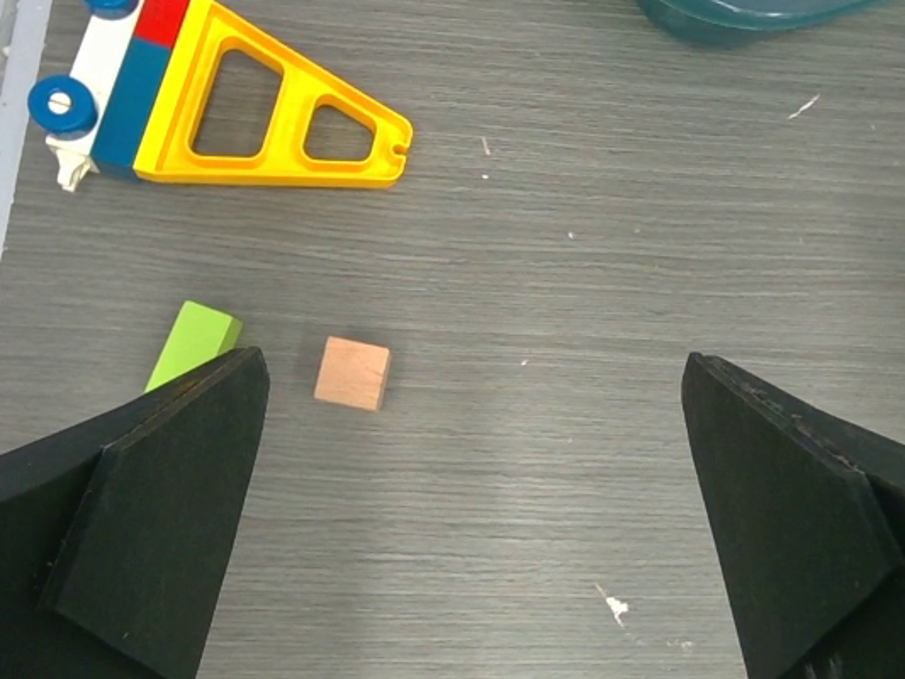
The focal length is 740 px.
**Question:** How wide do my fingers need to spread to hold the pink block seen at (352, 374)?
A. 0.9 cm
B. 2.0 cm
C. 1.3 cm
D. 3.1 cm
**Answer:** D

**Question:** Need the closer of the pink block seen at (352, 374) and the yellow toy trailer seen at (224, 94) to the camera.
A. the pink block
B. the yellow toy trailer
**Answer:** A

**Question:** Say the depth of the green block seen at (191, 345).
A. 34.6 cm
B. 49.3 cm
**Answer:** A

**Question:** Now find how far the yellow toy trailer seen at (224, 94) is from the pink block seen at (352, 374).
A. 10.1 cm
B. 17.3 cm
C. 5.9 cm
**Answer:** B

